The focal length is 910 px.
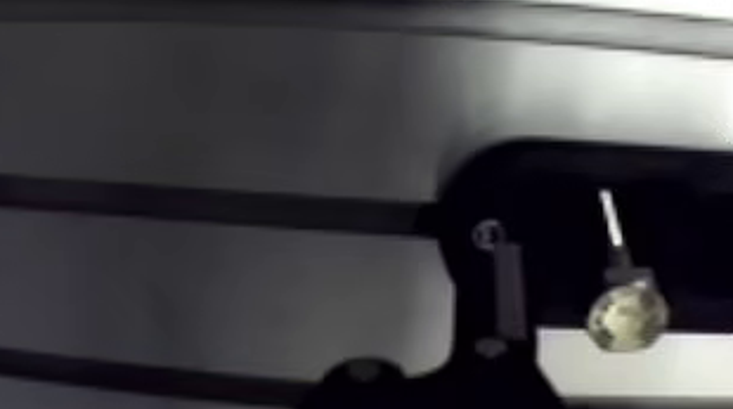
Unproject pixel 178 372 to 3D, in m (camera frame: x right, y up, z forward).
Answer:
(-0.053, -0.046, 0.246)

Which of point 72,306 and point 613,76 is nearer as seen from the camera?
point 613,76

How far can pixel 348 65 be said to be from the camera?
216 mm

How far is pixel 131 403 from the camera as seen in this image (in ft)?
0.797

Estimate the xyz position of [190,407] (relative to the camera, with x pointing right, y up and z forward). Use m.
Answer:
(-0.049, -0.055, 0.242)

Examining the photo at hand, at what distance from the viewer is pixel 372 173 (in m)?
0.222

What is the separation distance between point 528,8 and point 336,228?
7.2 centimetres

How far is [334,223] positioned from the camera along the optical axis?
0.759 ft

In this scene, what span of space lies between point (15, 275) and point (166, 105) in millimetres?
66

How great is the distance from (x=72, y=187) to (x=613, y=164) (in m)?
0.141

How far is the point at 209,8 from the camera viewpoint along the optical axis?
222mm

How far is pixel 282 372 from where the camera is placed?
0.236m

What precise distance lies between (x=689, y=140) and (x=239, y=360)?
128 millimetres

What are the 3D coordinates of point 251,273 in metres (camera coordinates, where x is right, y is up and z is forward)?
(-0.029, -0.017, 0.231)

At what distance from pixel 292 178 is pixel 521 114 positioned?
0.191 ft

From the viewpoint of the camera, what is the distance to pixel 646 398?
0.767ft

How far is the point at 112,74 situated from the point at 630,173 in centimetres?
13.0

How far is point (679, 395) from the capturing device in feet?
0.750

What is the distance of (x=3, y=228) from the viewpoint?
0.235 m

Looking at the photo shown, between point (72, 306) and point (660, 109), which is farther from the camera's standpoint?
point (72, 306)
